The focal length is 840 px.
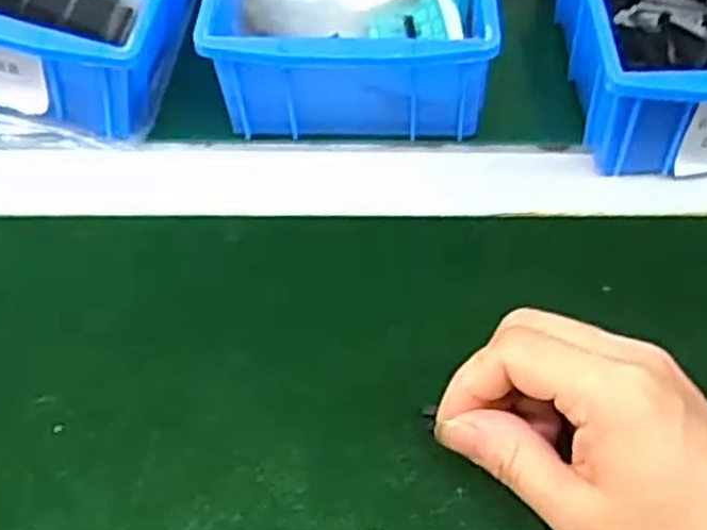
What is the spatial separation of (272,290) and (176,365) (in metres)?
0.052

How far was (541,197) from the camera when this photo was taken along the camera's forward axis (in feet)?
1.289

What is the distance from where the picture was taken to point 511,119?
1.889ft

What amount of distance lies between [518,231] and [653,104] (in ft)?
0.263

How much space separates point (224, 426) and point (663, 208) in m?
0.221

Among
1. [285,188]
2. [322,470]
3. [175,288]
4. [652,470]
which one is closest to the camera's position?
[652,470]

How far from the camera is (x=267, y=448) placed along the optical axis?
0.326m

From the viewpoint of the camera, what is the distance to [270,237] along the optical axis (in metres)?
0.390

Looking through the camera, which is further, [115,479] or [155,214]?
[155,214]

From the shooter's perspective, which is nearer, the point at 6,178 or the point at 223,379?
the point at 223,379

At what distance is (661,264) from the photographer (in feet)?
1.219

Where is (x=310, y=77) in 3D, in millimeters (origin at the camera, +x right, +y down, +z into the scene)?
(-19, -87, 397)

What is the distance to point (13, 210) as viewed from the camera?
1.351 ft

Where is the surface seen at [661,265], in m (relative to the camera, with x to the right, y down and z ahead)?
(0.139, 0.000, 0.371)

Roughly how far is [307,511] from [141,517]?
61 mm

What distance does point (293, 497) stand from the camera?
1.029 ft

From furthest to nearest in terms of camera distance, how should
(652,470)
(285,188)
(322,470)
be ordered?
1. (285,188)
2. (322,470)
3. (652,470)

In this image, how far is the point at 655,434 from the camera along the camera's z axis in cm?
24.8

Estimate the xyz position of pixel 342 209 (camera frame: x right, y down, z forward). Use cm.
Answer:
(-0.5, -2.6, 40.0)

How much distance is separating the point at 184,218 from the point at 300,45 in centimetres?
9.6

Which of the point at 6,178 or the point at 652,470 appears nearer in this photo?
the point at 652,470

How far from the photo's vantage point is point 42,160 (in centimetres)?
42.8
